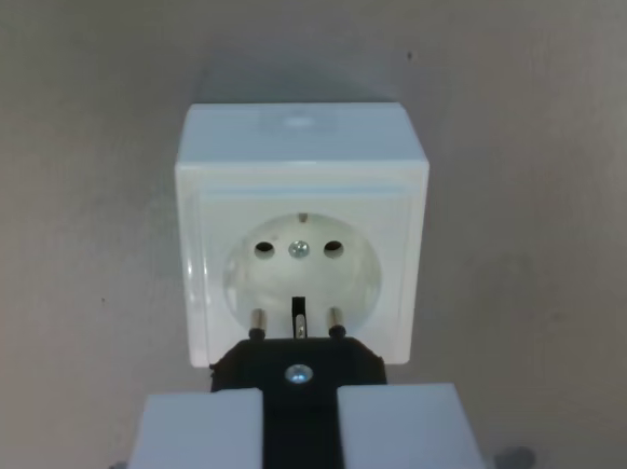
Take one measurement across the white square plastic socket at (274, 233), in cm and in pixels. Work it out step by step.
Physical size ≈ 5.9 cm
Endpoints: (180, 235), (420, 232)
Size in the image = √((420 - 180)² + (235 - 232)²) = 240 px
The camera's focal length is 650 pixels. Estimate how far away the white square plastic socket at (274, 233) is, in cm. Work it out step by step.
Distance from the camera = focal length × physical size / size in the image = 650 × 5.9 / 240 = 16.0 cm
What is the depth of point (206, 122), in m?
0.18
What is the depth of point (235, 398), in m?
0.10
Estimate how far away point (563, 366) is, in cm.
24.5
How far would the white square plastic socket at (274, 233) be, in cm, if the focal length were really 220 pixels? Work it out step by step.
Distance from the camera = focal length × physical size / size in the image = 220 × 5.9 / 240 = 5.4 cm
